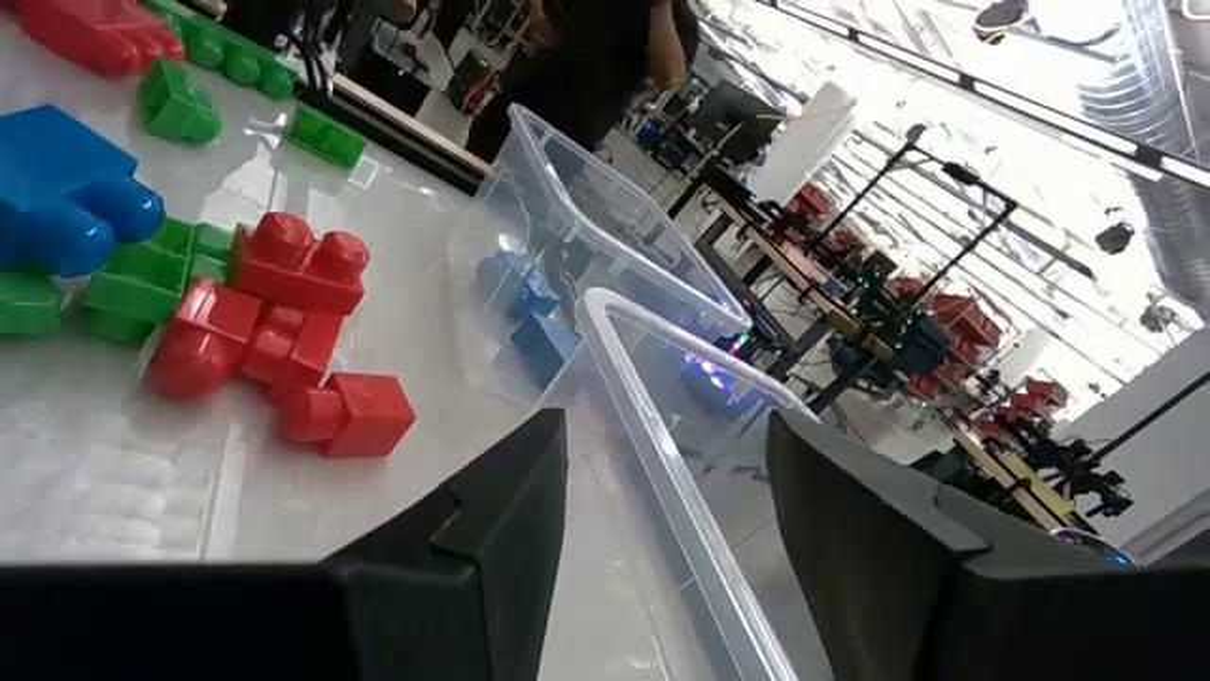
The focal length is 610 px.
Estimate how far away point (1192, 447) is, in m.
3.43
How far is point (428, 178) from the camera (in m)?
0.71
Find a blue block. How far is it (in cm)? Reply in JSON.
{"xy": [78, 209], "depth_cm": 23.9}
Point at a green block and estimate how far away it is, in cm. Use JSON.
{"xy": [316, 133], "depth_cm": 56.1}
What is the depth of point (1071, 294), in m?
4.00
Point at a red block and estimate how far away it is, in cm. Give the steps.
Position in the image: (299, 271)
Endpoints: (289, 305), (309, 226)
Apparent span = sqrt((309 - 289)^2 + (305 - 226)^2) = 81 px
Actual span ≈ 4.4 cm
Depth = focal length * actual span / apparent span = 610 * 4.4 / 81 = 33.1 cm
